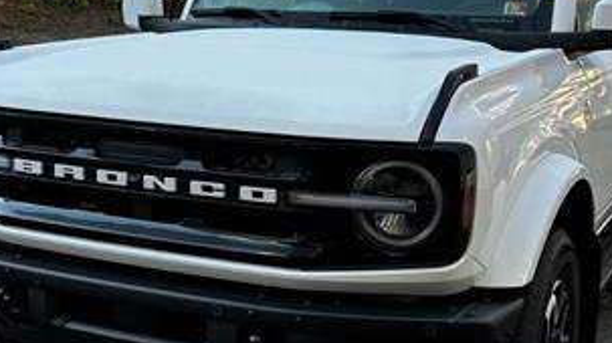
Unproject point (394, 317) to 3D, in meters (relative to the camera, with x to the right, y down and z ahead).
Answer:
(0.22, 0.36, 2.54)

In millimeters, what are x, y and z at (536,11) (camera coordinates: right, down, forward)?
(847, -590, 3873)

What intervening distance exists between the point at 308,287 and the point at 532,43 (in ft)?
4.59

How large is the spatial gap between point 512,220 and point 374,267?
0.43 metres

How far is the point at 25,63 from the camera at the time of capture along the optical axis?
3.21 metres

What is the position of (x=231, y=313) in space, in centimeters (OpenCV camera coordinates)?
(-19, 36, 259)

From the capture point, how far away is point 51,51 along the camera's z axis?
3.37m

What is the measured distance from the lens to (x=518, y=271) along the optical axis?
2.70 m

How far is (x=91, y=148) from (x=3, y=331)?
63 cm

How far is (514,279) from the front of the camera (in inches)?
106

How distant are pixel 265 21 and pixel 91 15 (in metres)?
17.7

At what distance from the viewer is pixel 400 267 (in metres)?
2.59

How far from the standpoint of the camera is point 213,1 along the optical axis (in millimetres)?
4399

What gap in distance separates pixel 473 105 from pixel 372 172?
0.33m

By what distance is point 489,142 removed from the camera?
8.69 ft

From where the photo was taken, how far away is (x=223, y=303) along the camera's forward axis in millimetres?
2603

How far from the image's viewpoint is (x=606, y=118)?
4.12 metres

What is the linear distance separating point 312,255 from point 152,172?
0.50 m
